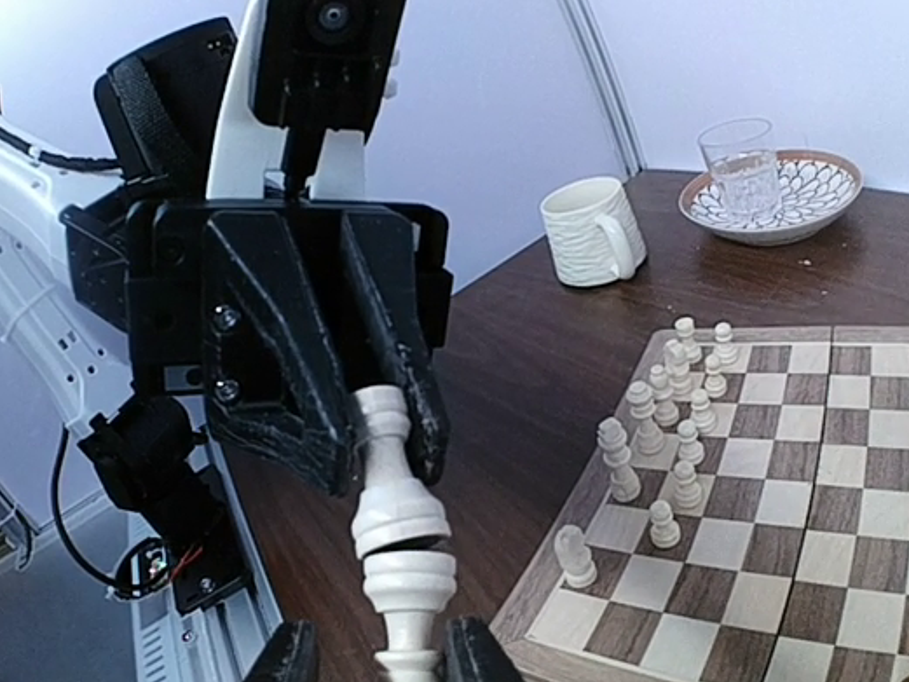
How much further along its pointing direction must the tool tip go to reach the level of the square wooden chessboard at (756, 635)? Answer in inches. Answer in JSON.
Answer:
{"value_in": 3}
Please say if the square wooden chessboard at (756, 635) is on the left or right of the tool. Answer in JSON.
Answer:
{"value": "right"}
